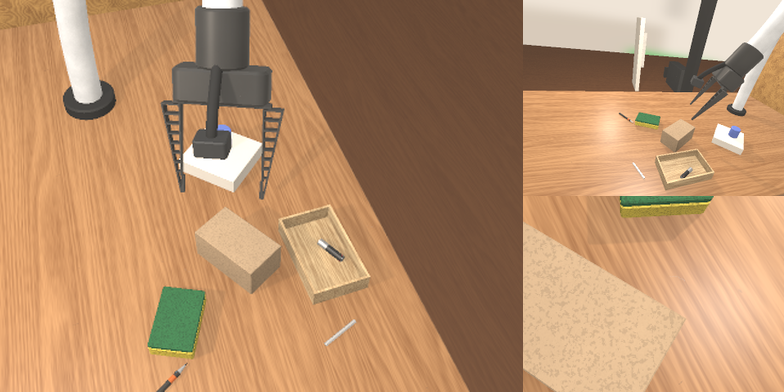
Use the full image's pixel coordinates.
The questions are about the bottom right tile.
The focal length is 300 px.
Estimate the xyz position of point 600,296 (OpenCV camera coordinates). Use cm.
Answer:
(-2.7, 0.1, 14.6)

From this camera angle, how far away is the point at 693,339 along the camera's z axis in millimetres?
200

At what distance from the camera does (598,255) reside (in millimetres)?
202

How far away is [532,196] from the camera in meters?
0.204

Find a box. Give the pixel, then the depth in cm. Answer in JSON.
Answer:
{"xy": [566, 322], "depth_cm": 14.2}

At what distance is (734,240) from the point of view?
0.704 ft

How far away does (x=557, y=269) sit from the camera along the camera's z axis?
146 mm

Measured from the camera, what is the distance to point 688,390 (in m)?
0.195

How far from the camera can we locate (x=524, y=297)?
0.465 feet

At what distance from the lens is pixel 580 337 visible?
0.142 meters
